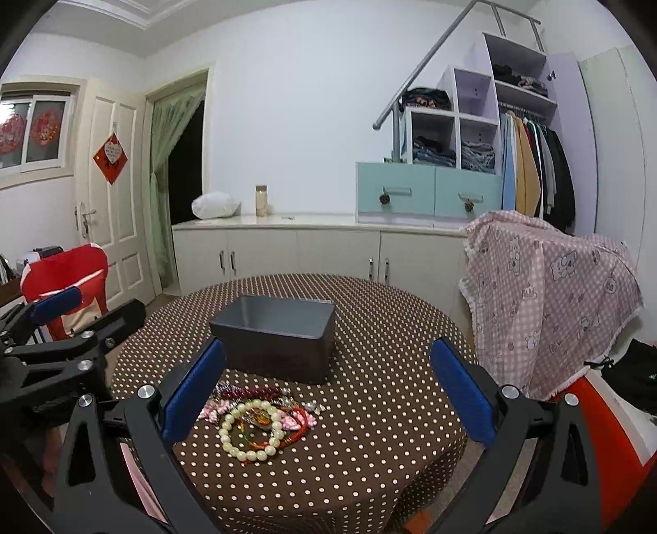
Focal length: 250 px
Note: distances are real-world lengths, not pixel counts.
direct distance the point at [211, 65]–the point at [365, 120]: 1.34 m
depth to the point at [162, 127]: 1.73 m
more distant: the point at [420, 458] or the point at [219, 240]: The point at [219, 240]
